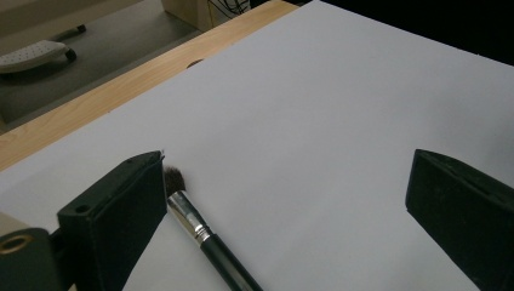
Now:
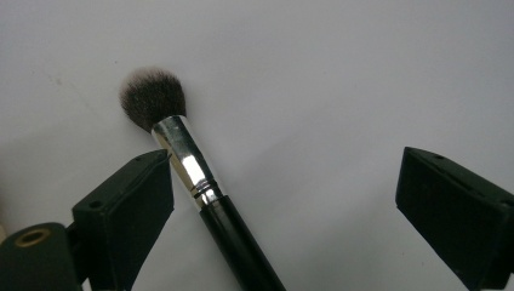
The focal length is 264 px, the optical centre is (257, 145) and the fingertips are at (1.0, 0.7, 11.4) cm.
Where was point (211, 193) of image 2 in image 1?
[206, 234]
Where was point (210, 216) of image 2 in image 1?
[206, 247]
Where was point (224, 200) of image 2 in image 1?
[214, 237]
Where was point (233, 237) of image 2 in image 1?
[222, 257]
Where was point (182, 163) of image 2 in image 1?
[186, 217]
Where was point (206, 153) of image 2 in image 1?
[201, 211]
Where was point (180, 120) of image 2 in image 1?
[182, 193]
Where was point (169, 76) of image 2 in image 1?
[173, 169]
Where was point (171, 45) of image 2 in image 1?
[172, 150]
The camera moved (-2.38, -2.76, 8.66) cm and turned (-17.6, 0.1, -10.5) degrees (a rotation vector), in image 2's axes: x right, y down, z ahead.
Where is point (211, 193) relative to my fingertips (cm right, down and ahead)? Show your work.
In image 1: (206, 234)
Lens distortion: small
Without the rotation = (206, 234) rotated by (17.6, -0.1, 10.5) degrees = (201, 140)
Shift in y = 140 - 193 = -53 px
Pixels from centre = 140 - 145 = -5 px
Depth = (focal length * move down - pixels from centre * move ahead) / shift = (264 * (-2.76) - (-5) * 8.66) / (-53) = (-728.64 - (-43.3)) / (-53) = -685.34 / (-53) = 12.9 cm
Right of the camera = (x - centre x) * depth / focal length = (211 - 257) * 12.9 / 264 = -2.2 cm
Down from the camera = (y - centre y) * depth / focal length = (193 - 145) * 12.9 / 264 = 2.3 cm
From the fingertips = (right, down, depth) - fingertips = (-2.2, 2.3, 12.9) - (1.0, 0.7, 11.4) = (-3.2, 1.6, 1.5) cm
Would the fingertips close on that exact spot? no
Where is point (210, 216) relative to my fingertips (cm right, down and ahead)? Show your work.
In image 1: (206, 247)
Lens distortion: small
Without the rotation = (206, 247) rotated by (17.6, -0.1, 10.5) degrees = (199, 152)
Shift in y = 152 - 216 = -64 px
Pixels from centre = 152 - 145 = 7 px
Depth = (focal length * move down - pixels from centre * move ahead) / shift = (264 * (-2.76) - 7 * 8.66) / (-64) = (-728.64 - 60.62) / (-64) = -789.26 / (-64) = 12.3 cm
Right of the camera = (x - centre x) * depth / focal length = (210 - 257) * 12.3 / 264 = -2.2 cm
Down from the camera = (y - centre y) * depth / focal length = (216 - 145) * 12.3 / 264 = 3.3 cm
From the fingertips = (right, down, depth) - fingertips = (-2.2, 3.3, 12.3) - (1.0, 0.7, 11.4) = (-3.2, 2.6, 0.9) cm
Would the fingertips close on that exact spot? no
